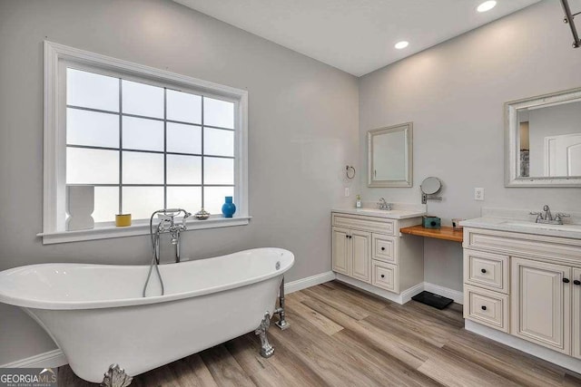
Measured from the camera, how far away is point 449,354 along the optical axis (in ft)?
5.85

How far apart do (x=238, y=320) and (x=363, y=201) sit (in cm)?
235

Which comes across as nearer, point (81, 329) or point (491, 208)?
point (81, 329)

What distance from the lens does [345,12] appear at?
7.29 feet

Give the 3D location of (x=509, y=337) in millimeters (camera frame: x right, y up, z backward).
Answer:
(1594, -1049, -1873)

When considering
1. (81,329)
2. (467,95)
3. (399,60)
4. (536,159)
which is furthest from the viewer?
(399,60)

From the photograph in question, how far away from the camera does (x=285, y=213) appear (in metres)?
2.79

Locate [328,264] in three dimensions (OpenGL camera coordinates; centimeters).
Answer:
(47, -87, -318)

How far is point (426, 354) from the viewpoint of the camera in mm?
1787

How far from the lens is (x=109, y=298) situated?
5.78 ft

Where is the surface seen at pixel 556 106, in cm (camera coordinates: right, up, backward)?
(209, 69, -203)

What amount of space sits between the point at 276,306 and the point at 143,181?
5.46ft

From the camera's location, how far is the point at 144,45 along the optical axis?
1993 mm

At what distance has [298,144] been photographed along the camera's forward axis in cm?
288

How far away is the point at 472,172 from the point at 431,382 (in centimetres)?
185

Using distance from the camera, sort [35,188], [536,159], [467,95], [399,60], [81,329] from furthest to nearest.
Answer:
[399,60] → [467,95] → [536,159] → [35,188] → [81,329]

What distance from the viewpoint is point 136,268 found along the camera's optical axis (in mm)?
1850

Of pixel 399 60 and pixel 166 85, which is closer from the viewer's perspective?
pixel 166 85

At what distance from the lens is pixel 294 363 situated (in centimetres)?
171

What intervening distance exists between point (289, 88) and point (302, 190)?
1.13 m

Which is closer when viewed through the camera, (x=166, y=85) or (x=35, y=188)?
(x=35, y=188)

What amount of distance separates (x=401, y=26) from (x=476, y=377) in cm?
281

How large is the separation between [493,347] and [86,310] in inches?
102
